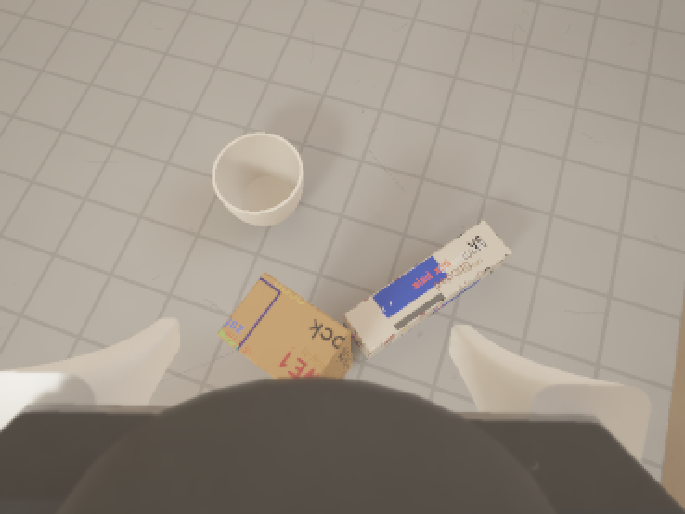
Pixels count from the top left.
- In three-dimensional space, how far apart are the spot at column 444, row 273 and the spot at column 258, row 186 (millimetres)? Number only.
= 142
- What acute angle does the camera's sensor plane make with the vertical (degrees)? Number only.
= 71
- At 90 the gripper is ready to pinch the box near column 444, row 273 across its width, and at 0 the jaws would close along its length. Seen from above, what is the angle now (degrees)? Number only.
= 35
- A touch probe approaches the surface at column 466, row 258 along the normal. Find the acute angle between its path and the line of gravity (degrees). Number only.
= 0
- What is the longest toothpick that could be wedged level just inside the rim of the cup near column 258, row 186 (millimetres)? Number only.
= 53
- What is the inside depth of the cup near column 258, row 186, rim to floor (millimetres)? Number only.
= 39
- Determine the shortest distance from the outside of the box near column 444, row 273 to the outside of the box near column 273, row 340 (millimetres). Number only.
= 10
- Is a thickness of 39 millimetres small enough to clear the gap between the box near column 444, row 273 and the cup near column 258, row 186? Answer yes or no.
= yes
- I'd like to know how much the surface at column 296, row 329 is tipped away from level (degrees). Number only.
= 0
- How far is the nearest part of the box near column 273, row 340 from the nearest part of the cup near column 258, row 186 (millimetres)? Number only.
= 62
